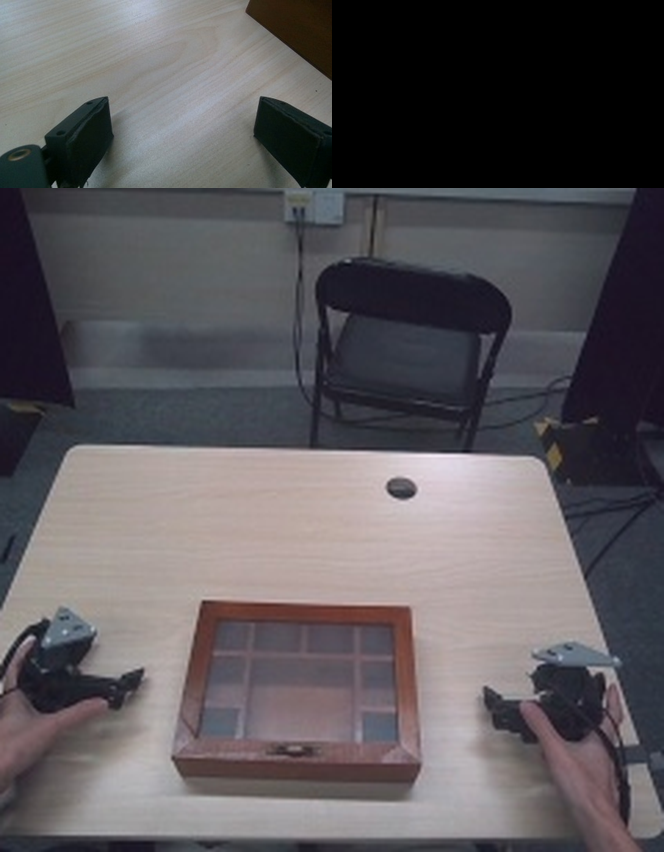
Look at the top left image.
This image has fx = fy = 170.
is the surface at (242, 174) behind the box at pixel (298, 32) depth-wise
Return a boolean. False
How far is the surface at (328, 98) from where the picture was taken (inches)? ~4.4 inches
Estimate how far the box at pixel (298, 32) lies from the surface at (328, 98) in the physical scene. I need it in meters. ~0.049 meters
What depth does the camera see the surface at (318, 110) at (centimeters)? ~10.6 centimeters
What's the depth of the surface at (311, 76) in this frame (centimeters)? ~11.9 centimeters
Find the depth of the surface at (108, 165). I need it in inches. ~3.6 inches
